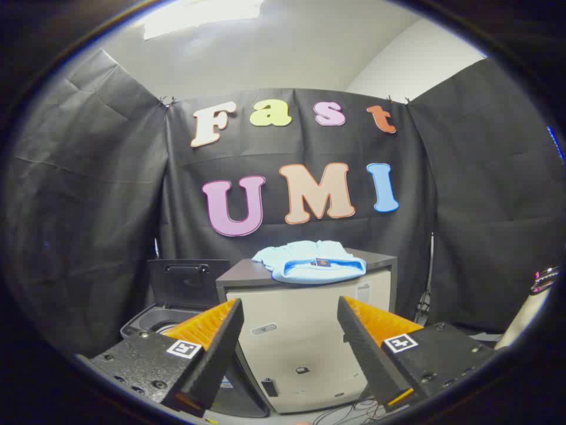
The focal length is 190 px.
Prompt: Where in the image do you see the beige cabinet, and how far from the camera (in m)?
Response: 305,348, 0.337 meters

Prompt: Taking 0.4 meters as the threshold, is point 164,177 beyond it from the camera? Yes or no?
Response: yes

Prompt: How far away does point 183,236 sit from the point where this was shot?
Response: 0.860 meters

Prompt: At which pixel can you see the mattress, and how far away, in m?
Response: can't see any mattress

